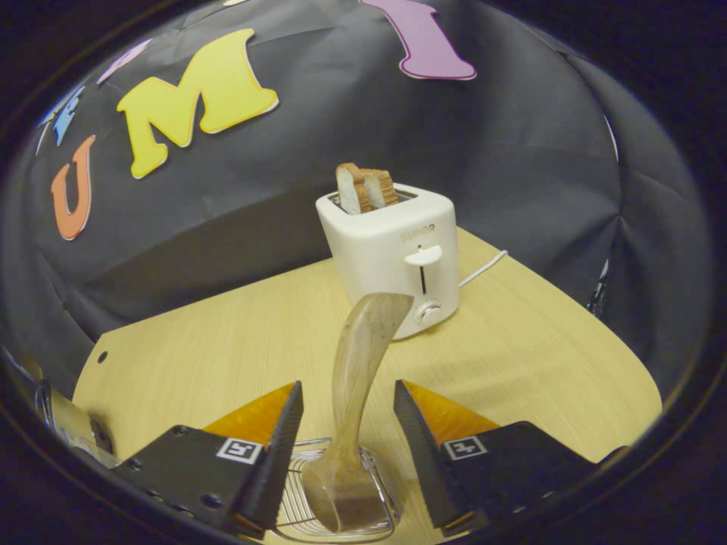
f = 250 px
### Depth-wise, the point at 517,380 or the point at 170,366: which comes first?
point at 517,380

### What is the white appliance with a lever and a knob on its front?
A toaster

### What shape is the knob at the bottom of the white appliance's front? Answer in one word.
Round

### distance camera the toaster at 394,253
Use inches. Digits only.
9

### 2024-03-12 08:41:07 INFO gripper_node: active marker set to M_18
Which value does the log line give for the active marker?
The active marker is set to M_18.

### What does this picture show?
A robot gripper faces a wooden-handled utensil in a wire holder on a light wooden table, with a white appliance holding bread behind it and colourful letters on a black backdrop.

